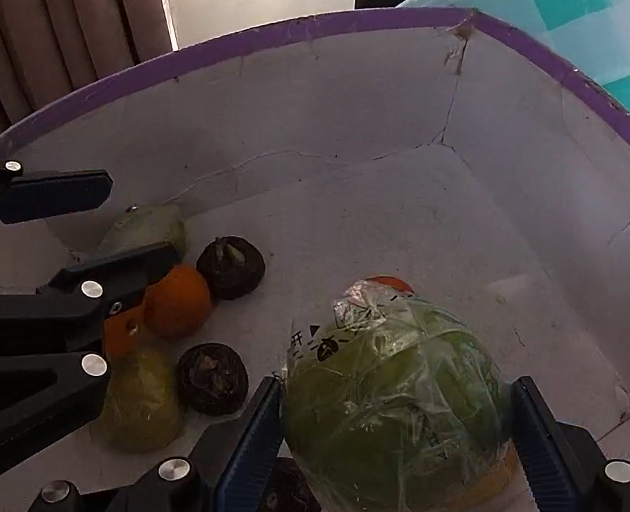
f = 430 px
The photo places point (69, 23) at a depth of 49.8cm.
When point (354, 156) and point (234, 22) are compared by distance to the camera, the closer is point (354, 156).
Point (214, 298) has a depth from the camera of 25.7cm.
